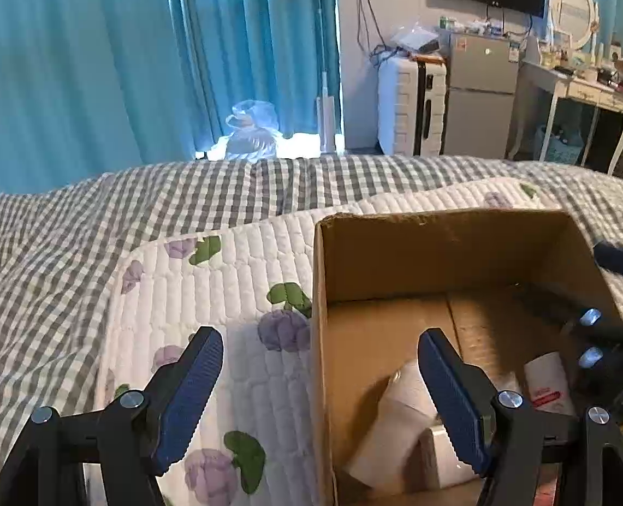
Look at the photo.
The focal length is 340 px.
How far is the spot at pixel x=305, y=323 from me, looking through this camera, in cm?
29.2cm

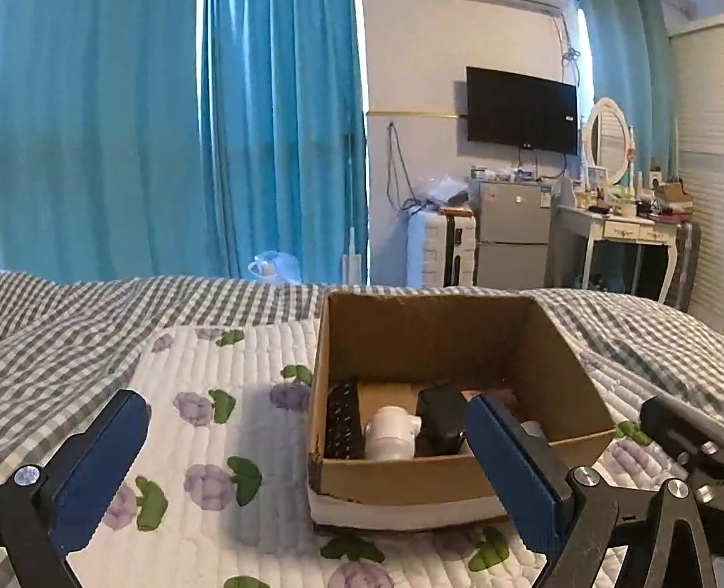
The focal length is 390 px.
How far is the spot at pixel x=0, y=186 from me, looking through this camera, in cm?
63.7cm

